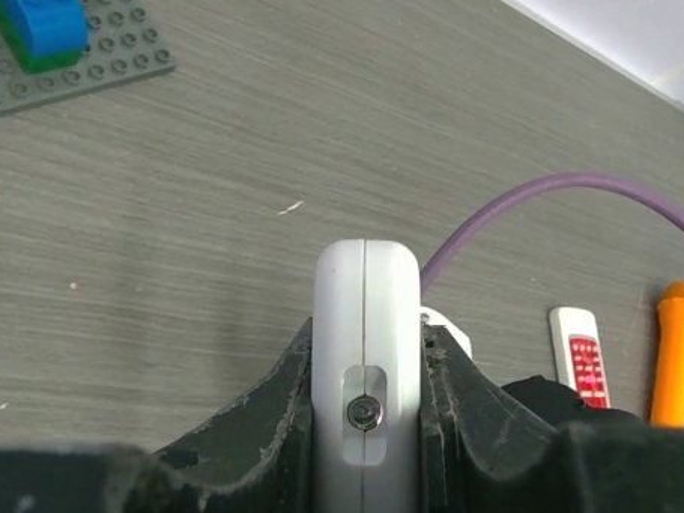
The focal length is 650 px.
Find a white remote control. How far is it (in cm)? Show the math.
Pixel: (366, 328)
Edge pixels: (314, 415), (417, 415)
Apparent size = 417 - 314 = 103 px
True size ≈ 1.5 cm
Depth = focal length · true size / apparent size = 650 · 1.5 / 103 = 9.5 cm
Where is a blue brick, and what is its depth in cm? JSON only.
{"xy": [32, 0], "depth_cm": 35.0}
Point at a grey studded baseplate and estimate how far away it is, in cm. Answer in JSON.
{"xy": [113, 50], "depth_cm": 41.6}
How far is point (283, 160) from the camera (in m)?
0.48
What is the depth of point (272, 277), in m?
0.45
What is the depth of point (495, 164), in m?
0.63
